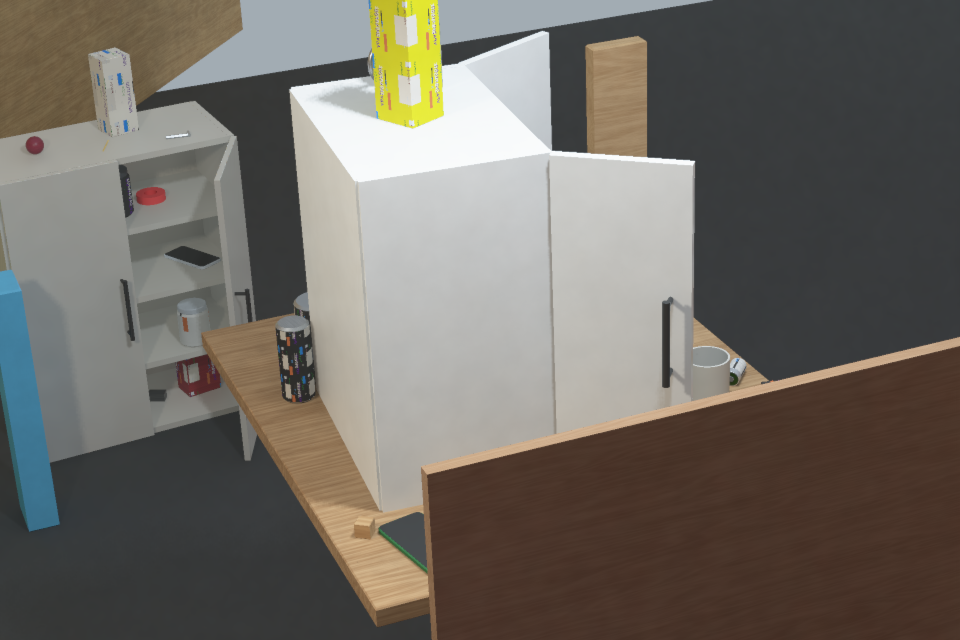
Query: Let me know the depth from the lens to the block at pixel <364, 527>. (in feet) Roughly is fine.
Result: Depth: 9ft.
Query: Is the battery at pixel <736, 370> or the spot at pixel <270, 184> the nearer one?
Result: The battery at pixel <736, 370> sits closer.
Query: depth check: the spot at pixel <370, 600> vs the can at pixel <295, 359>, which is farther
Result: The can at pixel <295, 359> sits farther back.
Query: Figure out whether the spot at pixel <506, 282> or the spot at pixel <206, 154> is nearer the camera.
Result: It looks like the spot at pixel <506, 282> is nearer.
